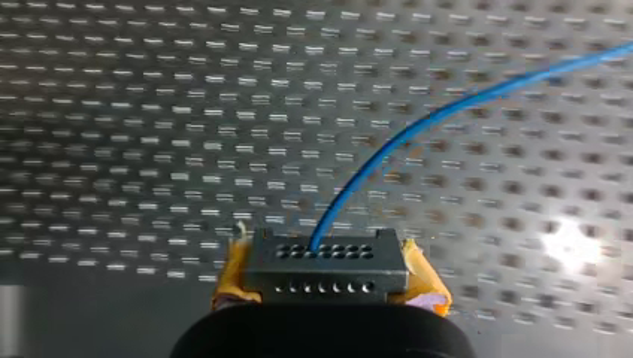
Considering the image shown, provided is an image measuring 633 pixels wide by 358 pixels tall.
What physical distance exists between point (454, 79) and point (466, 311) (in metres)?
0.129

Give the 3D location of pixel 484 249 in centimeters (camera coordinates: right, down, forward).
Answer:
(9.1, 3.2, 24.8)

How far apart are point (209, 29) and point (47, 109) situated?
0.117 meters

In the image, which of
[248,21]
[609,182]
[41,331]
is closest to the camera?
[609,182]

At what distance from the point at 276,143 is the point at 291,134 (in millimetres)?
10

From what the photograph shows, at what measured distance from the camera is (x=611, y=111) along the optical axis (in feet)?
0.785

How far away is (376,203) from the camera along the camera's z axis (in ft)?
0.843

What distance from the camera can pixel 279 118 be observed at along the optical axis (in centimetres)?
26.5

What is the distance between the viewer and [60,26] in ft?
0.935

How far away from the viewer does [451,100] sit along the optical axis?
25.1 centimetres

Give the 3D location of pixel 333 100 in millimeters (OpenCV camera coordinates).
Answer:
(9, -53, 261)

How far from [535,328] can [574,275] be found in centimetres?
3.6

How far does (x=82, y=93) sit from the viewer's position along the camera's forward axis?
28.3 centimetres

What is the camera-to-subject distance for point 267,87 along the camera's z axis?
0.266 m

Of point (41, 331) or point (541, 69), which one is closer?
point (541, 69)

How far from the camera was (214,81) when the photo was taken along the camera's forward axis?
0.888 ft

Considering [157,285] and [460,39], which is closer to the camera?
[460,39]
